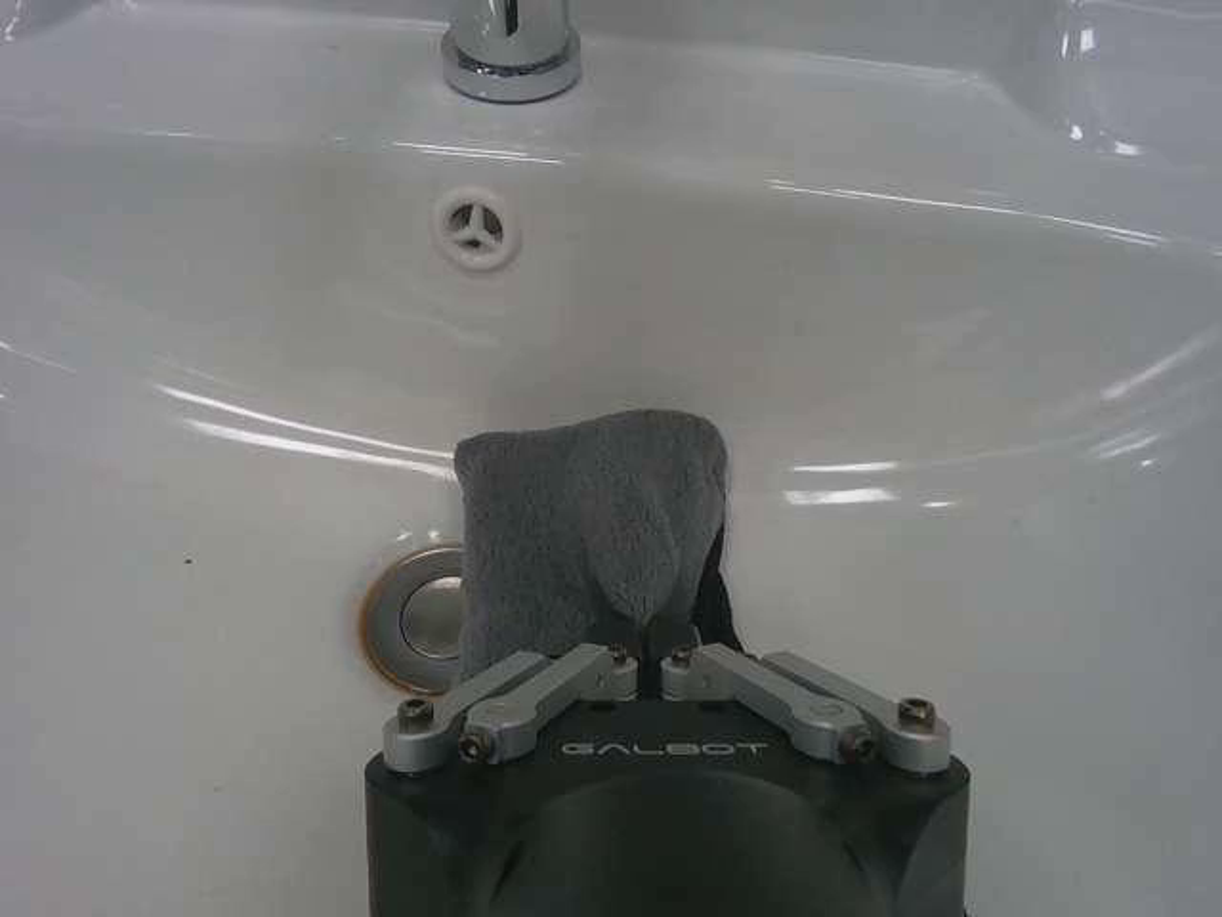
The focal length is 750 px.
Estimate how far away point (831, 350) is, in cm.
25.3
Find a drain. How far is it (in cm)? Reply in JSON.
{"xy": [472, 218], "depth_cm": 24.3}
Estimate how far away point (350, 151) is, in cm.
23.9
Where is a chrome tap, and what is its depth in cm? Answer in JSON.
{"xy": [506, 48], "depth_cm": 24.9}
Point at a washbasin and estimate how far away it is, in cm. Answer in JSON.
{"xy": [936, 300], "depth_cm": 23.9}
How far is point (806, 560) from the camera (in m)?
0.265
